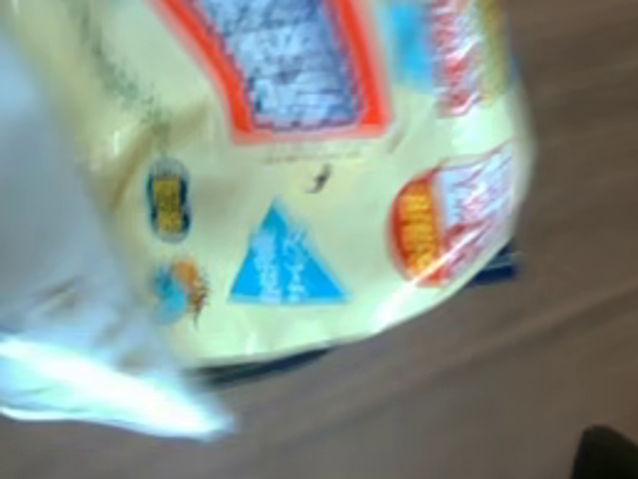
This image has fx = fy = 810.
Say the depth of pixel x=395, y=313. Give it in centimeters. about 20.3 centimeters
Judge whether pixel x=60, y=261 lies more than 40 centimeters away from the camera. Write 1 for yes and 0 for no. 0
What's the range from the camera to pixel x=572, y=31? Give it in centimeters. about 23.4 centimeters
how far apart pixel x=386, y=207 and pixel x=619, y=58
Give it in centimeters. about 10.3 centimeters
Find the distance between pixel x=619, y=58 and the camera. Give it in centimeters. about 24.5 centimeters
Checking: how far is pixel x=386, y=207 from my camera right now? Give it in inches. about 7.5 inches
